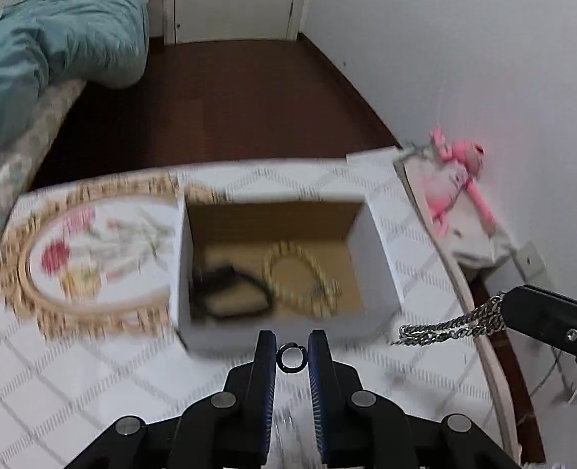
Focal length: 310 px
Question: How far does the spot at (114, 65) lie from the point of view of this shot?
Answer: It's about 27.1 in away.

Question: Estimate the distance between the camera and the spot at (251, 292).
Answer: Estimated at 11.5 in.

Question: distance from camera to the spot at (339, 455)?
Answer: Roughly 2.5 in.

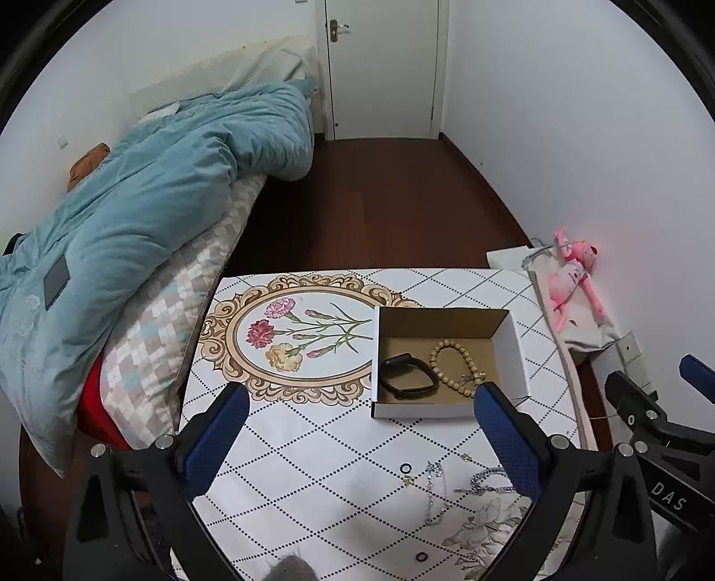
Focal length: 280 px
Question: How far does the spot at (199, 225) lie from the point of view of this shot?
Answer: It's about 18.6 in away.

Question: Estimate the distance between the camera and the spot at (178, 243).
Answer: Estimated at 16.8 in.

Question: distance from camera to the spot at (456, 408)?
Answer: Roughly 10.4 in.

